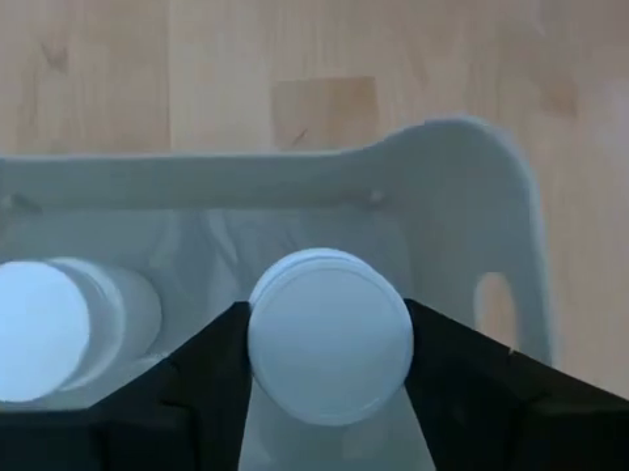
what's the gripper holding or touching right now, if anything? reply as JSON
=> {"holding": "round white-lidded container"}
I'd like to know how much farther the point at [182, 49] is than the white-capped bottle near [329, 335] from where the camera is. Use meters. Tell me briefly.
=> 0.113 m farther.
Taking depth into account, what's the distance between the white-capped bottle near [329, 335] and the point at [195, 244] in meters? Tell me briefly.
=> Best guess: 0.114 m.
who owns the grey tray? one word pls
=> Unknown
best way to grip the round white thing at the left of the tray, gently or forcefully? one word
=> Gently
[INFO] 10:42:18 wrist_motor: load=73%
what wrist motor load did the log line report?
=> The log reported a wrist motor load of 73%.
